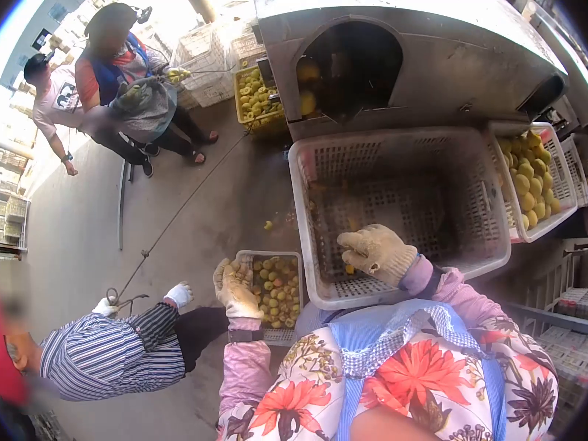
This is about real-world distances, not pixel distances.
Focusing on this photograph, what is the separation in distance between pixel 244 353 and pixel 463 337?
13.28 inches

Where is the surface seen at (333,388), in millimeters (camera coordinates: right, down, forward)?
(40, 164, 173)

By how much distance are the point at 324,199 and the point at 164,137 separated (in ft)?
5.29

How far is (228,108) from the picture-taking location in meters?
1.76

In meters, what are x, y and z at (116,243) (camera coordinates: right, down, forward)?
(-1.663, 0.215, 1.626)

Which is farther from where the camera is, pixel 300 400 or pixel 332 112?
pixel 332 112

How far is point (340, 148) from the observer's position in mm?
502

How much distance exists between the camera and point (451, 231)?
0.64 meters

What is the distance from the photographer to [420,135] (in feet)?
1.52

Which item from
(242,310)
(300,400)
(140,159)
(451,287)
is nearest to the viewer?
(300,400)

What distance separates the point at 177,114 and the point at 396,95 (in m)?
1.59

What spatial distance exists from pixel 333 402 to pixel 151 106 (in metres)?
1.47

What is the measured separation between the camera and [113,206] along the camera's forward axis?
166.9 cm

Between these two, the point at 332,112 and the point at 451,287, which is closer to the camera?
the point at 451,287

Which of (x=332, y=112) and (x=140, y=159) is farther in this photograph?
(x=140, y=159)

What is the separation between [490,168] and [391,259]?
0.43m

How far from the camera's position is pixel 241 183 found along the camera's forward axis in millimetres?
1581

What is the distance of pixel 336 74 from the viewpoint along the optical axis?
0.40m

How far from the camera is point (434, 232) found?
65.5 cm

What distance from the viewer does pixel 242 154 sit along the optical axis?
5.200ft

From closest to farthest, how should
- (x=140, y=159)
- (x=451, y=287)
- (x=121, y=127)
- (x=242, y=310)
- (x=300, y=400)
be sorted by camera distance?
(x=300, y=400), (x=451, y=287), (x=242, y=310), (x=121, y=127), (x=140, y=159)

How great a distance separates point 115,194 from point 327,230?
2.14m

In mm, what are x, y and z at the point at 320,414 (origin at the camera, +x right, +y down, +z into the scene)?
(26, 176, 149)
